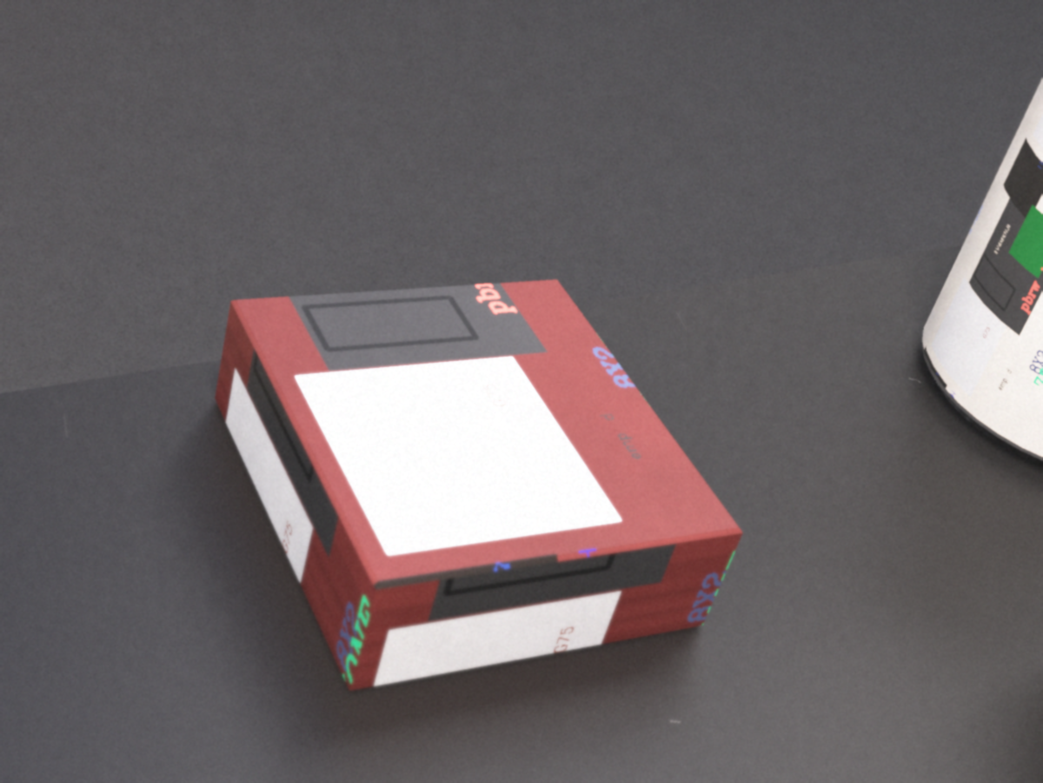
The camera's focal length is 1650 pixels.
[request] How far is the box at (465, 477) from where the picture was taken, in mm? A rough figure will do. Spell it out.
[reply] three hundred four millimetres
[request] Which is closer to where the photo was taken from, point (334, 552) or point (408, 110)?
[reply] point (334, 552)
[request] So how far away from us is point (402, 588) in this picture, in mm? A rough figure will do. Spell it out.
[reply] two hundred eighty millimetres
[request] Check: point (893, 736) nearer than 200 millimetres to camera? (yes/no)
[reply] no
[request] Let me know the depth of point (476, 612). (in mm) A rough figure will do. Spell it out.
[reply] two hundred ninety-three millimetres
